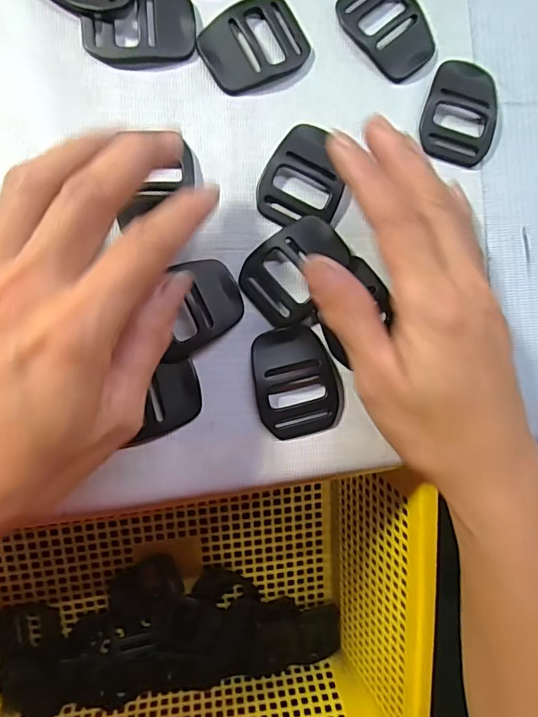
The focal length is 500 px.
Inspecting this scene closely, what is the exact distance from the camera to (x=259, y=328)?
22.2 cm

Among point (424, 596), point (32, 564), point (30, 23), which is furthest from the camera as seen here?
point (32, 564)

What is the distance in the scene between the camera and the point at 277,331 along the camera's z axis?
0.222m

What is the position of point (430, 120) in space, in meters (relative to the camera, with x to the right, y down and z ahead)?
(0.076, -0.112, 0.236)

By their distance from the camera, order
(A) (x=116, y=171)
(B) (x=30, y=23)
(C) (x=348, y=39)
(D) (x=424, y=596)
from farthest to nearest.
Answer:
1. (D) (x=424, y=596)
2. (C) (x=348, y=39)
3. (B) (x=30, y=23)
4. (A) (x=116, y=171)

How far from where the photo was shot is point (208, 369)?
21.7 cm

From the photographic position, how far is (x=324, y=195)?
0.226 m

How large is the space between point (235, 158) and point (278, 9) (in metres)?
0.071

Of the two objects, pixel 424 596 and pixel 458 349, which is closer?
pixel 458 349

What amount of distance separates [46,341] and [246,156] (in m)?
0.128

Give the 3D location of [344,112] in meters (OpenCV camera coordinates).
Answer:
(0.035, -0.114, 0.231)

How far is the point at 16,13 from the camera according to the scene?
8.26 inches

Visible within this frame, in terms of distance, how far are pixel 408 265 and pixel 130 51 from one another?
0.150 meters

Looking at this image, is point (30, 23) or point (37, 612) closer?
point (30, 23)

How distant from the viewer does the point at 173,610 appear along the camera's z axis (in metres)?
0.352

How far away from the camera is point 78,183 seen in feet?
0.521

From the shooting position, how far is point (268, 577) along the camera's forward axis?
373mm

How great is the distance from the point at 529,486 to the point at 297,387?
100 mm

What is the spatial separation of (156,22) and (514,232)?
0.191 m

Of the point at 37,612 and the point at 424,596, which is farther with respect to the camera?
the point at 37,612

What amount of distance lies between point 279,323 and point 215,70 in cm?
11.6

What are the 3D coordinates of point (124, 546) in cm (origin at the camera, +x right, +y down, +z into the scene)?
(-10.0, 13.1, 34.7)

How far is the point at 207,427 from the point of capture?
0.216m
